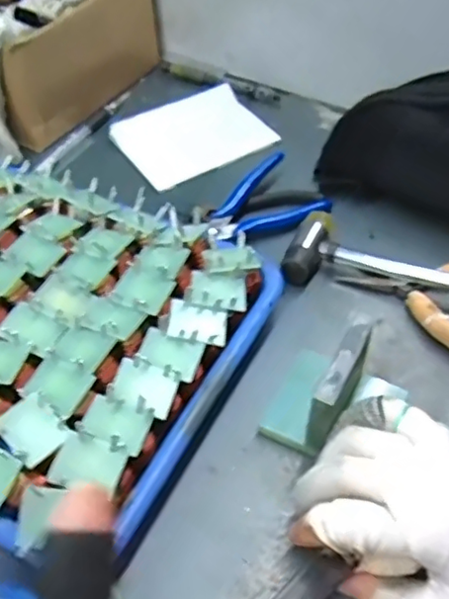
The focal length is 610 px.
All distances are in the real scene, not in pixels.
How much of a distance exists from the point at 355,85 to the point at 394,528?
0.450 m

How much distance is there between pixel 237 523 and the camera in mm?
337

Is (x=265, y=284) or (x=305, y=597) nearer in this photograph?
(x=305, y=597)

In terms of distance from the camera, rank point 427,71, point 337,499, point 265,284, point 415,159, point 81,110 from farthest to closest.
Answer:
point 81,110, point 427,71, point 415,159, point 265,284, point 337,499

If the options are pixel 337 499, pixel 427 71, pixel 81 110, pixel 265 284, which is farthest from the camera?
pixel 81 110

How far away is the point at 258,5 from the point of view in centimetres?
59.0

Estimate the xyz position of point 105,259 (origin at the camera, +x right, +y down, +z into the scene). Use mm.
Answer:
(-81, -27, 416)

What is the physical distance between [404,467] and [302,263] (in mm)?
182

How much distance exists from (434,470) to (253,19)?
0.476 m

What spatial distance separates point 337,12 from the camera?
21.61 inches

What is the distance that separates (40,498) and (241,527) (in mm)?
112

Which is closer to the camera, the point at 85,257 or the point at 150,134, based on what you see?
the point at 85,257

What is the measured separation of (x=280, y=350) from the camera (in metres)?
0.412

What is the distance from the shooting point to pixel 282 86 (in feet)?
2.122

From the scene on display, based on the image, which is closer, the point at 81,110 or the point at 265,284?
the point at 265,284

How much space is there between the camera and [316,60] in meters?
0.600

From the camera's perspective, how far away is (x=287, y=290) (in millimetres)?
458

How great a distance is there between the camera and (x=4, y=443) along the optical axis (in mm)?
327

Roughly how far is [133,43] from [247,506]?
487 mm

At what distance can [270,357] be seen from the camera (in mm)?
409

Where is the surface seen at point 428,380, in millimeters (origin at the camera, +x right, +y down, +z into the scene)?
(133, 53, 395)

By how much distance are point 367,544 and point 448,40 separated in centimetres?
41.5

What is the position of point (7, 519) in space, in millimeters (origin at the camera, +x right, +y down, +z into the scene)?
(-114, 116, 313)
